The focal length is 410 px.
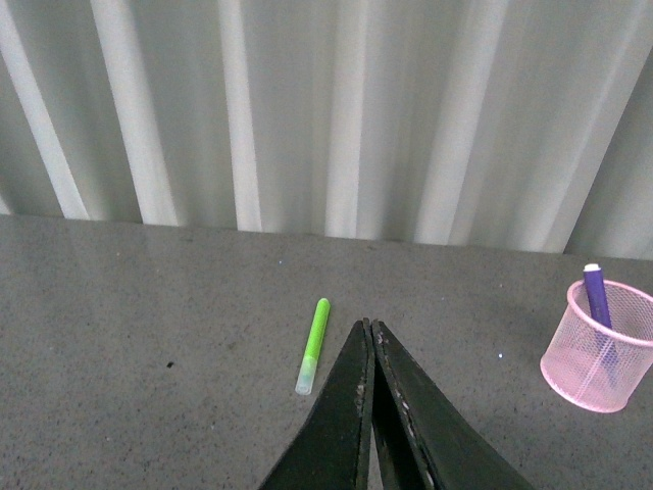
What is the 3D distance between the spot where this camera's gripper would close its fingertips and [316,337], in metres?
0.351

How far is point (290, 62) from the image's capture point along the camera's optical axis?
21.33 inches

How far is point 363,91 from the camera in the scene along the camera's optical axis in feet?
1.710

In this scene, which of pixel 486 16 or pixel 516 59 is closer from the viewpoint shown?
pixel 486 16

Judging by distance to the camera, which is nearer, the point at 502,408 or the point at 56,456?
the point at 56,456

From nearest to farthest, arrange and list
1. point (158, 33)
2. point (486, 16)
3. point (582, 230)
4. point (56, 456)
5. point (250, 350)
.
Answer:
point (56, 456) → point (250, 350) → point (486, 16) → point (158, 33) → point (582, 230)

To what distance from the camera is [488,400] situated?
398mm

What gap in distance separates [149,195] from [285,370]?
379 millimetres

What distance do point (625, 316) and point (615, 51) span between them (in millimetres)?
314

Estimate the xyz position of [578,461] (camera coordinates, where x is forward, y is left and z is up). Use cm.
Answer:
(34.9, -21.8, -18.3)

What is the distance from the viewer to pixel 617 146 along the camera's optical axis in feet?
1.918

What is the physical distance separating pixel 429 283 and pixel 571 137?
0.909 ft

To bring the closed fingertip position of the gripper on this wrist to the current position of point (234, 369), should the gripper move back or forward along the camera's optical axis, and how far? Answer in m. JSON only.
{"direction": "forward", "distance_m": 0.313}

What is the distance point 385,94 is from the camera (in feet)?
1.769

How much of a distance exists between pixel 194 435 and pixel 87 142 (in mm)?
489

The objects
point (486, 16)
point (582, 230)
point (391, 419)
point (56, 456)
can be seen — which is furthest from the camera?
point (582, 230)

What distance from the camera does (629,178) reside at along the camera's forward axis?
59.9 centimetres

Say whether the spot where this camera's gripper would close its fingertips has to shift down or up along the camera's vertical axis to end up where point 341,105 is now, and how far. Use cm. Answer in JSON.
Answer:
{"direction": "up", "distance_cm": 21.8}

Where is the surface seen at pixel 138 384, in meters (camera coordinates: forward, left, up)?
(0.393, 0.183, -0.130)

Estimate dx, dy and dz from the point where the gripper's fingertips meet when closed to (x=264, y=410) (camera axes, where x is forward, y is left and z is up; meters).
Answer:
(0.272, 0.066, -0.126)

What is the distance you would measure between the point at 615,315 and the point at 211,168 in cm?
57.4

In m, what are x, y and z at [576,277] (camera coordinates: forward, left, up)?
(0.599, -0.372, -0.039)

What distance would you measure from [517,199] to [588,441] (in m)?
0.388

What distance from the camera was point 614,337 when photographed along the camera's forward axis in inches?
13.51

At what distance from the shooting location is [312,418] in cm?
6.6

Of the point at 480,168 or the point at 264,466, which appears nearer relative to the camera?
the point at 264,466

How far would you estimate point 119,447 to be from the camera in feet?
1.107
